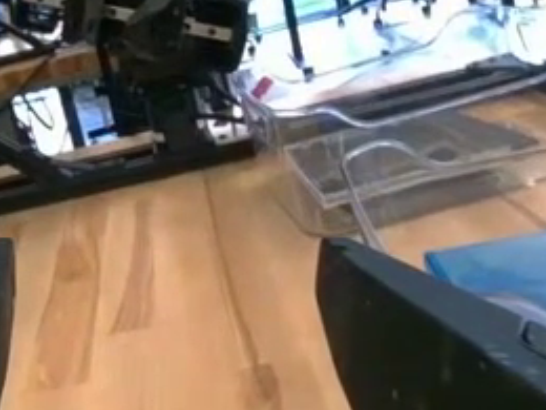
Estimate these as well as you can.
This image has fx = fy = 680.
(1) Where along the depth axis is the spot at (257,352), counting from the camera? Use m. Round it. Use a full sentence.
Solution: The camera sees the spot at (257,352) at a depth of 0.42 m.
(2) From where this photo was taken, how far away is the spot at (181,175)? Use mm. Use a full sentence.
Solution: The spot at (181,175) appears at a camera distance of 699 mm.
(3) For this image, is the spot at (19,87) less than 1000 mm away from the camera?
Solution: no
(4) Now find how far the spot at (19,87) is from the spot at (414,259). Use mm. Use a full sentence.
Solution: Measured in 3D, the distance from the spot at (414,259) to the spot at (19,87) is 1328 mm.
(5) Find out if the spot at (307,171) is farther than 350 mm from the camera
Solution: yes
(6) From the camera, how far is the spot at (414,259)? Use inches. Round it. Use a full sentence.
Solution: The camera is separated from the spot at (414,259) by 19 in.
